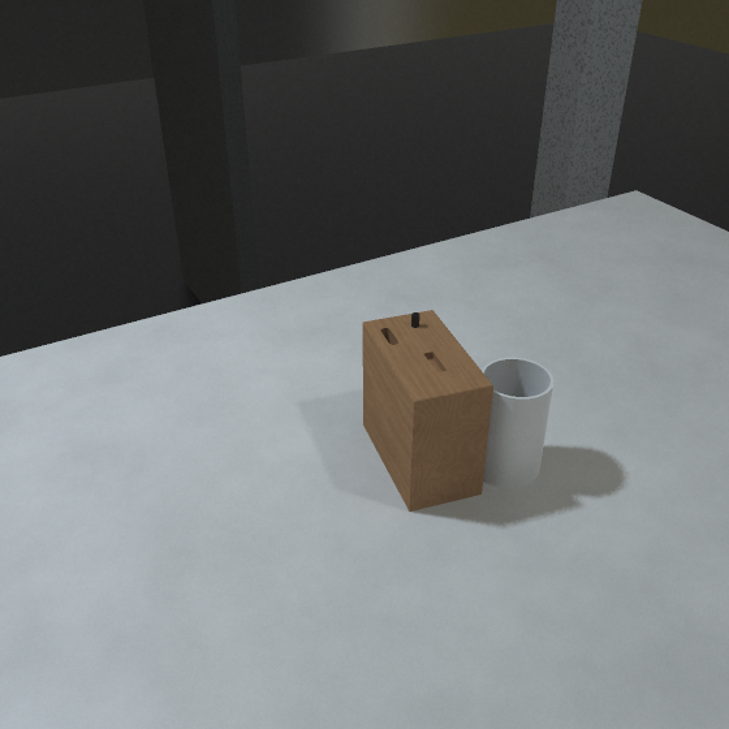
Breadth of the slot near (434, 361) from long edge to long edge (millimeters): 6 millimetres
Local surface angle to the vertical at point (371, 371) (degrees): 0°
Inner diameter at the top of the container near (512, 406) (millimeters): 37 millimetres
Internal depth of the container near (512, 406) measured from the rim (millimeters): 62 millimetres
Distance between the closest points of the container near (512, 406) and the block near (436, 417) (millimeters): 5 millimetres
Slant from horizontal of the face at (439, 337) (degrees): 0°
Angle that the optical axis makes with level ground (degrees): 34°
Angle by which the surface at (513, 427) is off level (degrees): 90°
